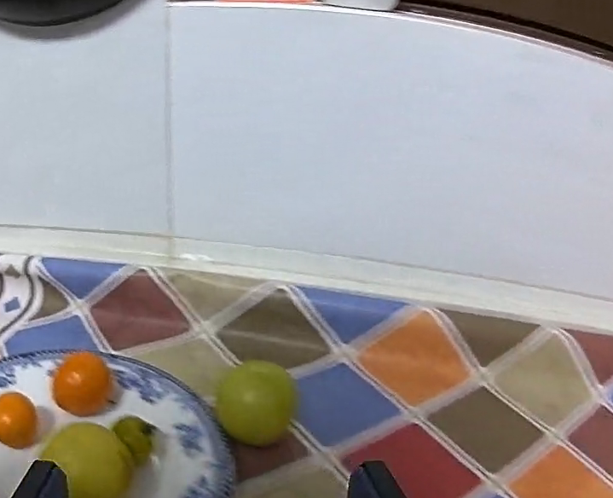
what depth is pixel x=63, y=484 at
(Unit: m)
The depth is 0.096 m.

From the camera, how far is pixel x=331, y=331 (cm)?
Around 38.9 cm.

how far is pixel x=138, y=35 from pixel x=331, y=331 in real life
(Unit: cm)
About 26.0 cm.

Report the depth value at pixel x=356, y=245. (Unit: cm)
The depth is 40.4 cm.

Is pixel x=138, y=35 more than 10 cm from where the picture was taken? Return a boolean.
true

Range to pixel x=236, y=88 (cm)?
Close to 36.2 cm.

